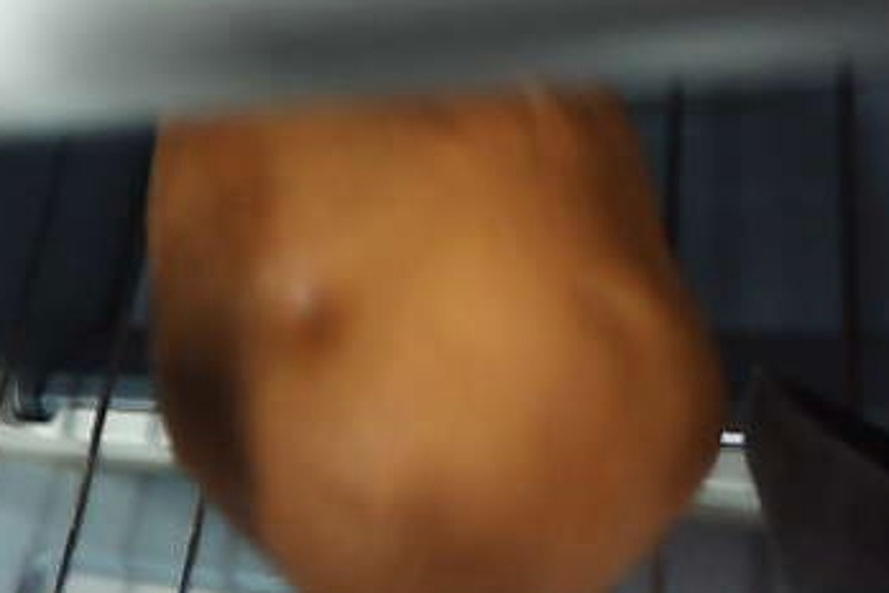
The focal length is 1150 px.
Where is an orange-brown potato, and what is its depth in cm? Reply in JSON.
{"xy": [440, 379], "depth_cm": 10.6}
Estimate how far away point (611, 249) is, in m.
0.111
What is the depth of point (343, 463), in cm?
10.7
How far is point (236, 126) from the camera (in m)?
0.124
